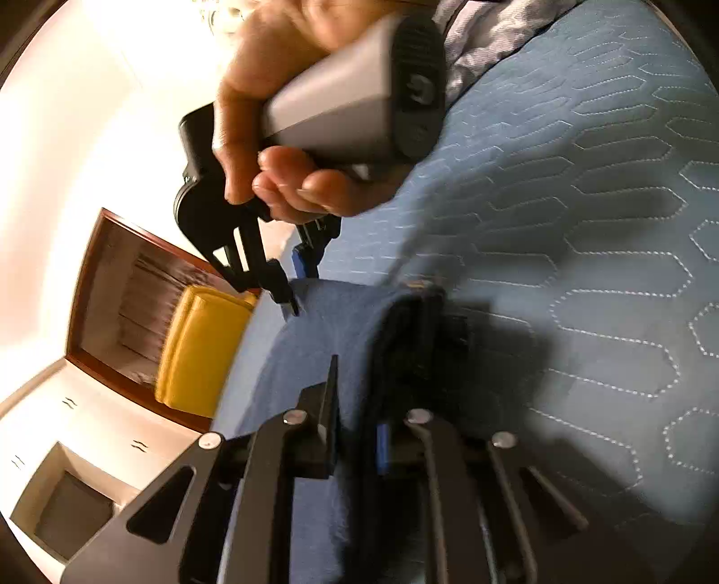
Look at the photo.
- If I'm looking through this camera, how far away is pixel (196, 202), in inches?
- approx. 6.1in
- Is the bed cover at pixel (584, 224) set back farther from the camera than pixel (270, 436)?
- yes
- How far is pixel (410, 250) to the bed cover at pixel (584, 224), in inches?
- approx. 5.8in
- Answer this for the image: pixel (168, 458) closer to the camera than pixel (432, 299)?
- no
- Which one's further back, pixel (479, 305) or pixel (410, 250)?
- pixel (410, 250)
